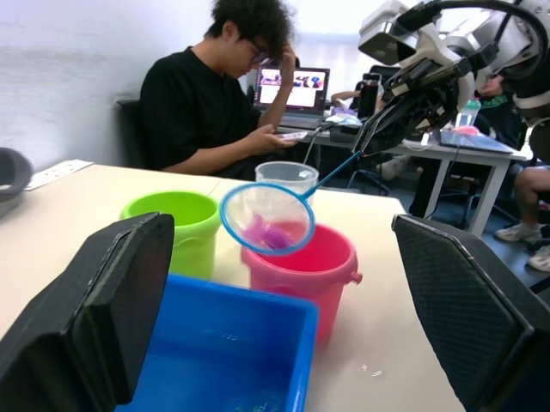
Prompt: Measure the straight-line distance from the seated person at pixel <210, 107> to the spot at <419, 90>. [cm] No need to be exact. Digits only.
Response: 78

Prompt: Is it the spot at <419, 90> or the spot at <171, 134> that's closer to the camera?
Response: spot at <419, 90>

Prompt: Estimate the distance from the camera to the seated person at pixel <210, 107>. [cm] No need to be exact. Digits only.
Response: 99

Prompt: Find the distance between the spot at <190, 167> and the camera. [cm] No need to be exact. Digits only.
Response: 100

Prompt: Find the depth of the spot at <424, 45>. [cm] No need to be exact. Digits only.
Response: 29

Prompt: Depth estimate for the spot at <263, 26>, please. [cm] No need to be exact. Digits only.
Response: 93

